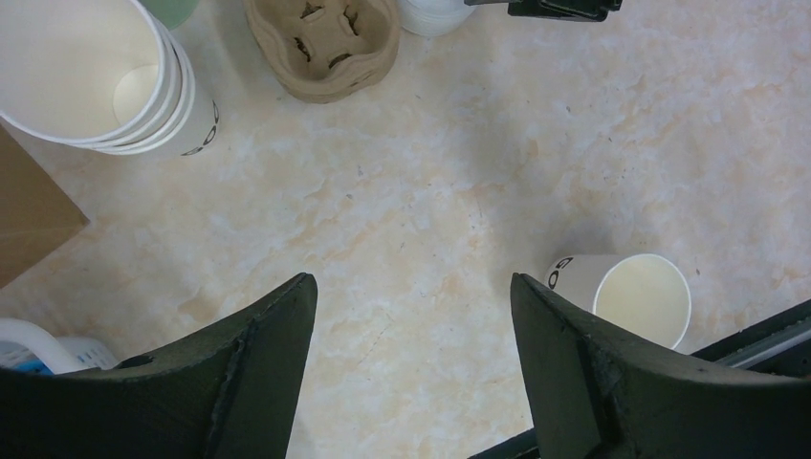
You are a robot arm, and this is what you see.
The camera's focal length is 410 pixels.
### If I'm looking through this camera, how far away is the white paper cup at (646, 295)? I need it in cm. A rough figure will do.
37 cm.

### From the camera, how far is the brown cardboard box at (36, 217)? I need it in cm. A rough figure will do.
31 cm.

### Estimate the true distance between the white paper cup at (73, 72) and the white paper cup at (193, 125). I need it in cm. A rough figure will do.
7 cm.

